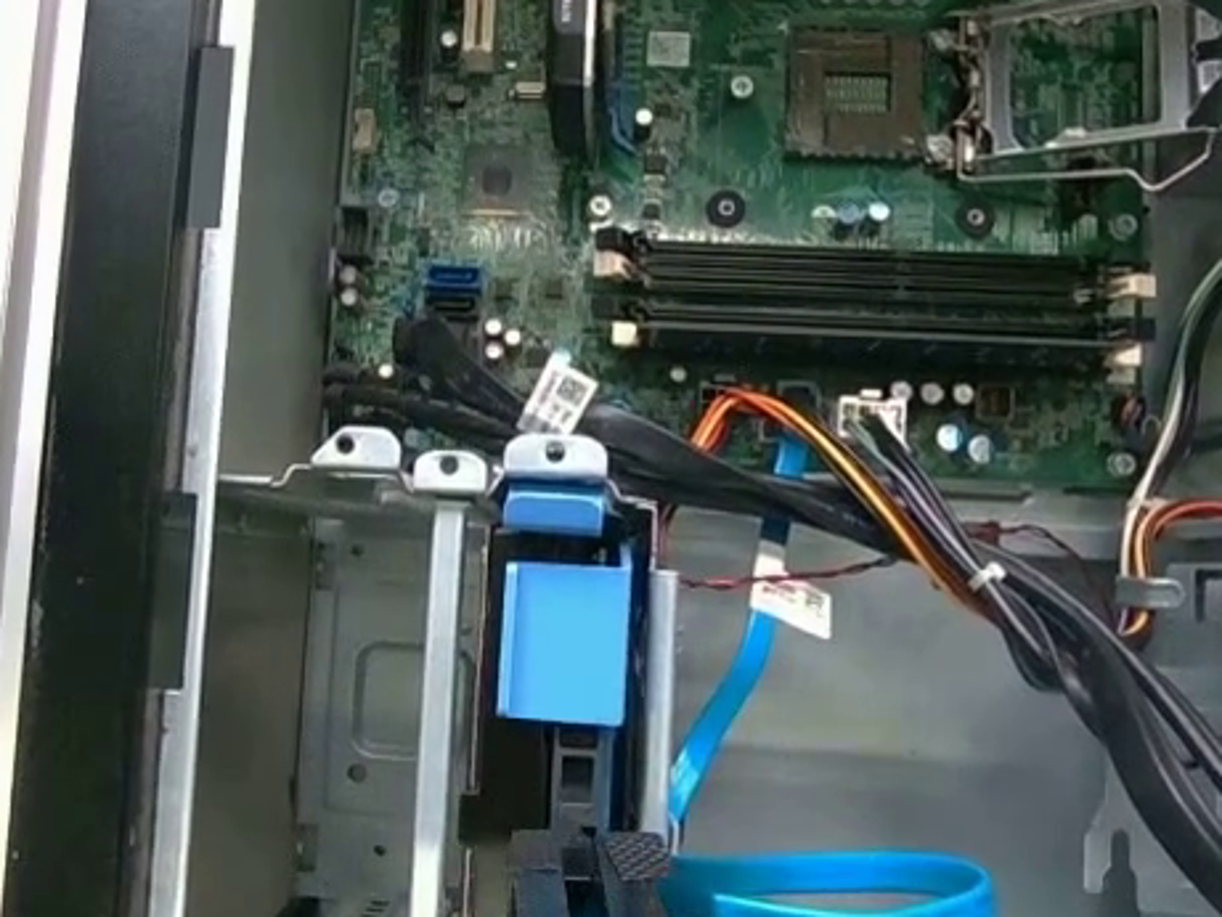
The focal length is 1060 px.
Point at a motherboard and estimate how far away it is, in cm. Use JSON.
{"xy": [717, 104], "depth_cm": 32.6}
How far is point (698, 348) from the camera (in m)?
0.305
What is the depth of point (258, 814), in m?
0.282
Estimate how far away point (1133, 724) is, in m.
0.220
